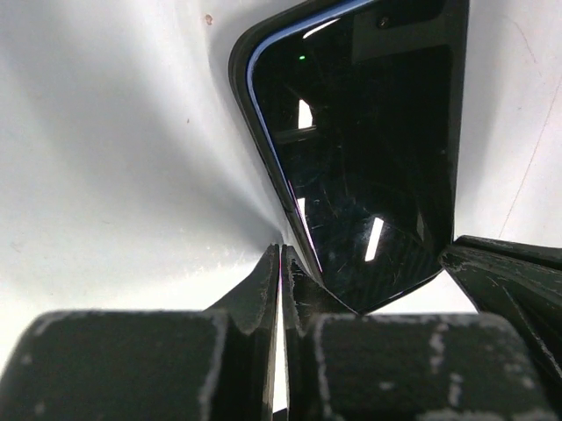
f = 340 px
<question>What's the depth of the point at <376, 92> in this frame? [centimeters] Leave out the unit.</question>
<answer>11.8</answer>
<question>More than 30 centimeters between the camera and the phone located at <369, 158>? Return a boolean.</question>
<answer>False</answer>
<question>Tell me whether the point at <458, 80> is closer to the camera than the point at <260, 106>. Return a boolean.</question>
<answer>False</answer>
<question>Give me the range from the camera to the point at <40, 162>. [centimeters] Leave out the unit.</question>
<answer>10.2</answer>
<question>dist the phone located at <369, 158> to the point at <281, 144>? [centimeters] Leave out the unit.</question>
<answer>3.8</answer>
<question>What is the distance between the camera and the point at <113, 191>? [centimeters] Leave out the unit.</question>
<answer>11.4</answer>
